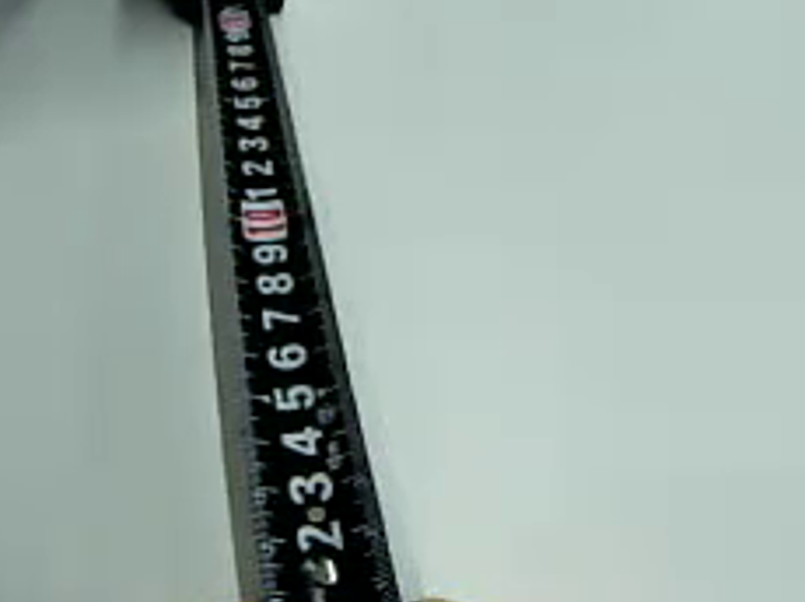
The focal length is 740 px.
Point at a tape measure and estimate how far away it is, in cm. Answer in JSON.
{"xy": [327, 589], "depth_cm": 11.2}
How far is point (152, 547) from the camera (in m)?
0.13
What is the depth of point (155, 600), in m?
0.13
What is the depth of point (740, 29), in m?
0.26
